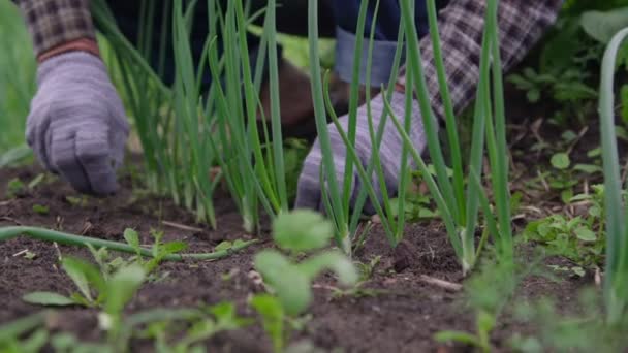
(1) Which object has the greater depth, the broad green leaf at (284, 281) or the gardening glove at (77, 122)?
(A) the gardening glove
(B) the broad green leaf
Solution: A
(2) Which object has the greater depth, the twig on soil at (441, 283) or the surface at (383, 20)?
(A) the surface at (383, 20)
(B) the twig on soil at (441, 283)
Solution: A
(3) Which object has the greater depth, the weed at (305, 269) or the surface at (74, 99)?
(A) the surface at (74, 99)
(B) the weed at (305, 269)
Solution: A
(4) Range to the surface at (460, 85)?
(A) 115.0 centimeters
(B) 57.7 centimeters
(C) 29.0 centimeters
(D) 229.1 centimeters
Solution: A
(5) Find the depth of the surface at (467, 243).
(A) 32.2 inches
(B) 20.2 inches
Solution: A
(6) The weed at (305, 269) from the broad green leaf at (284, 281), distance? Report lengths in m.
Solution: 0.015 meters
